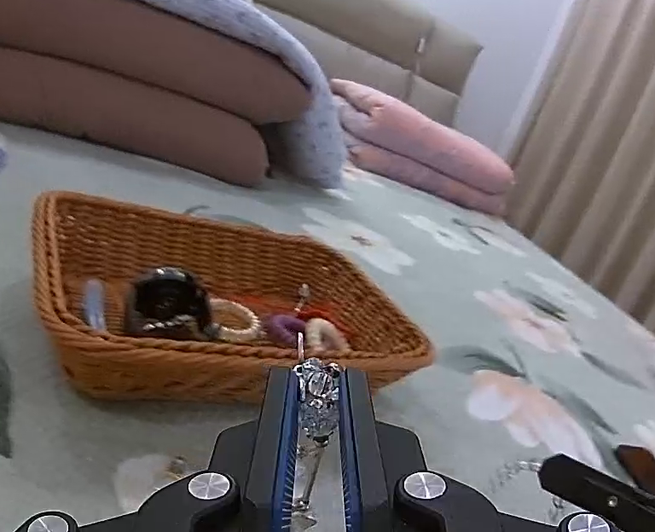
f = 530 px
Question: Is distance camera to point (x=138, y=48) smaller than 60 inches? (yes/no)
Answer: yes

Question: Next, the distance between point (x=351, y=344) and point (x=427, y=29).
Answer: About 75.3 inches apart.

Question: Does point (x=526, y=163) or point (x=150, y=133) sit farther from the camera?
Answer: I'd go with point (x=526, y=163).

